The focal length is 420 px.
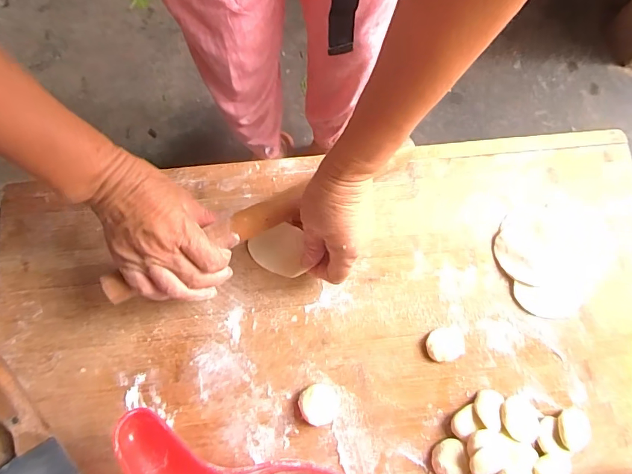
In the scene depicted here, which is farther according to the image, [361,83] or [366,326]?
[361,83]

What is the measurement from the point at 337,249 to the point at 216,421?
0.19 metres

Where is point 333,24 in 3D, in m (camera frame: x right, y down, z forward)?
(0.020, -0.243, 0.480)

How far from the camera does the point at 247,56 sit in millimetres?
601

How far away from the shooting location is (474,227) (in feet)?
1.40

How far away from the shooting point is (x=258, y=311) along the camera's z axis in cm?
40.4

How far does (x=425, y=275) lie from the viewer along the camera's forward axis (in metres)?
0.41

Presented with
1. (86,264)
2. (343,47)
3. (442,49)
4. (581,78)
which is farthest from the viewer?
(581,78)

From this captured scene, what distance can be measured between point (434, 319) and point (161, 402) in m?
0.27

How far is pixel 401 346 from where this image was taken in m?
0.40

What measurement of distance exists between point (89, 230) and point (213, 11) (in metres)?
0.30

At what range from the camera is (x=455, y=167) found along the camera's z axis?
0.44 m

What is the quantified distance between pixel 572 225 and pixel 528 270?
0.223 feet

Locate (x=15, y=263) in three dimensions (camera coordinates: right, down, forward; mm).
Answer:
(-292, 25, 408)

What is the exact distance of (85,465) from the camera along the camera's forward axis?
0.36 metres

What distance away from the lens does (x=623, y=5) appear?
994 millimetres

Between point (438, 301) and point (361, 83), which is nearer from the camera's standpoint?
point (438, 301)

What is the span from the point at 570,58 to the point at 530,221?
90.2cm

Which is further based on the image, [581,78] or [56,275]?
[581,78]

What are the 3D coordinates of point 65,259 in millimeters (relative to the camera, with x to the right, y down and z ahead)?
(-246, 22, 412)

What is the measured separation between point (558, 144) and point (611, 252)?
0.12 m

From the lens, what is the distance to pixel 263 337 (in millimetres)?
399

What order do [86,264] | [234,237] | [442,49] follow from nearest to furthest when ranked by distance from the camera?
[442,49], [234,237], [86,264]
